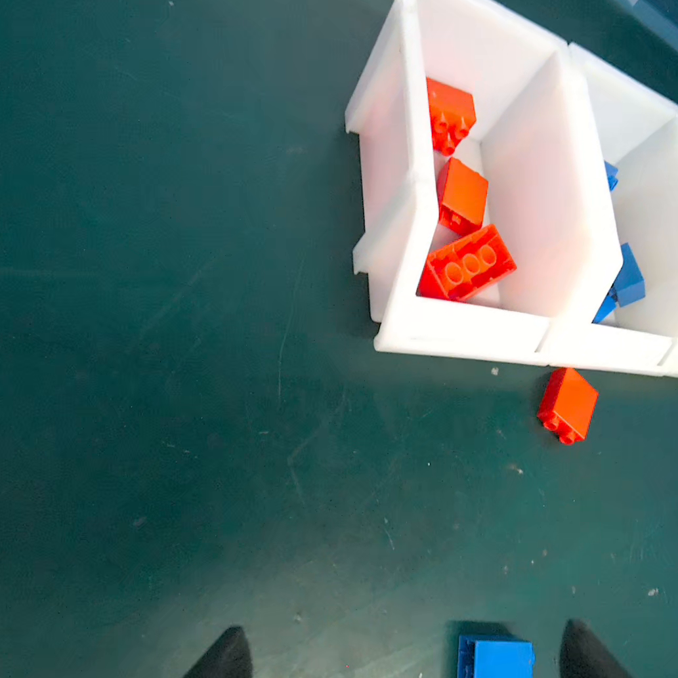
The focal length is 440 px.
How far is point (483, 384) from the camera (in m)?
0.274
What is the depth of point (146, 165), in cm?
21.1
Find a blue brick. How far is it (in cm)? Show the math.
Location: (495, 675)
Edges: (456, 675), (532, 676)
Size in pixels = sqrt((532 - 456)^2 + (676 - 675)^2) = 76 px
True size ≈ 4.0 cm
Distance = focal length * true size / size in pixels = 440 * 4.0 / 76 = 23.2 cm
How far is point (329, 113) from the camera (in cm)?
26.7
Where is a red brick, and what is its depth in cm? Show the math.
Location: (567, 405)
Edges: (558, 437), (579, 374)
Size in pixels = sqrt((579 - 558)^2 + (437 - 374)^2) = 66 px
True size ≈ 4.2 cm
Distance = focal length * true size / size in pixels = 440 * 4.2 / 66 = 28.0 cm
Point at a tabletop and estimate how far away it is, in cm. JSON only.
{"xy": [55, 363], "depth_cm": 17.8}
